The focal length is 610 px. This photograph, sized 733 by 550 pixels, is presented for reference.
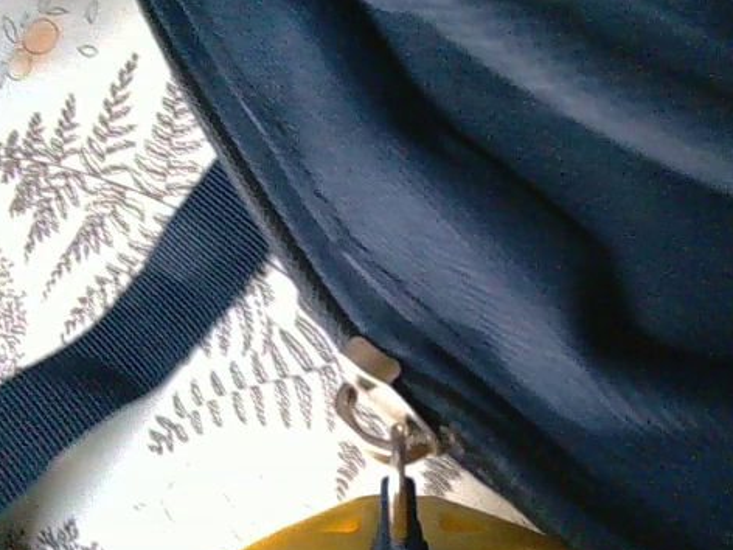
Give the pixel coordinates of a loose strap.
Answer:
(76,390)

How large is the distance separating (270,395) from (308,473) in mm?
18

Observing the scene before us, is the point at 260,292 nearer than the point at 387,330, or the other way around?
the point at 387,330

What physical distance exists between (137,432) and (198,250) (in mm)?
43

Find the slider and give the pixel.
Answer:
[375,382]

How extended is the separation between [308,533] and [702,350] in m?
0.057

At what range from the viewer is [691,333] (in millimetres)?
79

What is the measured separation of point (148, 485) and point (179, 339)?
1.28 inches

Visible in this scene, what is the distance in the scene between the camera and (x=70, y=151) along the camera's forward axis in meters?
0.164

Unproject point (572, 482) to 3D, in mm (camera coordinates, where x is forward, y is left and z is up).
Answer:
(82, -28, -29)

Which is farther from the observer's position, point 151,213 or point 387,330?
point 151,213

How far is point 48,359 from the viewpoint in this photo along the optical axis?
13.6cm

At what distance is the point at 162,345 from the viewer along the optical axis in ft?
0.452

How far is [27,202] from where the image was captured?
165 millimetres

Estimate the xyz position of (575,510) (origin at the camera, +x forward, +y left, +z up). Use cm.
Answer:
(8.1, -2.9, -3.2)

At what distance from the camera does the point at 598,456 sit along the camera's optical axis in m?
0.079

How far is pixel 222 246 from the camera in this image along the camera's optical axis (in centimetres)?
13.8

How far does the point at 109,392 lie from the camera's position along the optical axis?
5.29 inches

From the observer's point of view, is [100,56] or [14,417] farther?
[100,56]
